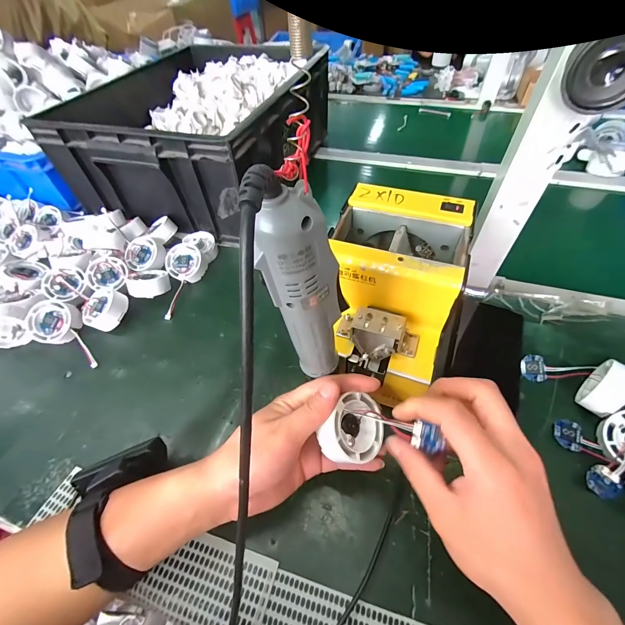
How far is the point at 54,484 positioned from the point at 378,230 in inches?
16.23

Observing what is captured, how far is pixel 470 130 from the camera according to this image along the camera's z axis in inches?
32.87

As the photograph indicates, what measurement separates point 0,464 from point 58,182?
430mm

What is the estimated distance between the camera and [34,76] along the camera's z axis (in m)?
0.55

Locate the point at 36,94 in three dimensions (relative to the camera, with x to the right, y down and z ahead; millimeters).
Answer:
(-478, -378, 547)

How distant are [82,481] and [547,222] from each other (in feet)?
3.07

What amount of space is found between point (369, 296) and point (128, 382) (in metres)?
0.30

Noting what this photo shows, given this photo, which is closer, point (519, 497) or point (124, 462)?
point (519, 497)

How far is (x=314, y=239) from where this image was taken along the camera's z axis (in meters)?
0.16

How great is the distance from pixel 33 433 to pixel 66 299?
17.9 cm

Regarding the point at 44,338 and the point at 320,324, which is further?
the point at 44,338

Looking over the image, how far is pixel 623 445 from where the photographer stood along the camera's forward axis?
27.9cm

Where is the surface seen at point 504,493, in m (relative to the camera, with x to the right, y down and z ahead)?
(0.107, 0.101, 0.177)

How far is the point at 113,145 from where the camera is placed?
43.0 cm

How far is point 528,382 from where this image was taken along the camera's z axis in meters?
0.35

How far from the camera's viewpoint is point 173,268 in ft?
1.50

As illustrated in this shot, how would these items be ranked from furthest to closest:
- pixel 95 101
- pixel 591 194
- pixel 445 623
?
pixel 591 194, pixel 95 101, pixel 445 623

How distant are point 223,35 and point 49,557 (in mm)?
2032

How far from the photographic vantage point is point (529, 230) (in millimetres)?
761

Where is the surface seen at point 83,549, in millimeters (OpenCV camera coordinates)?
(-157, 162, 216)

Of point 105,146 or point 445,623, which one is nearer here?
point 445,623

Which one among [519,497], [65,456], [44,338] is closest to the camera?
[519,497]

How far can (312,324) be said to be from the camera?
20.5cm
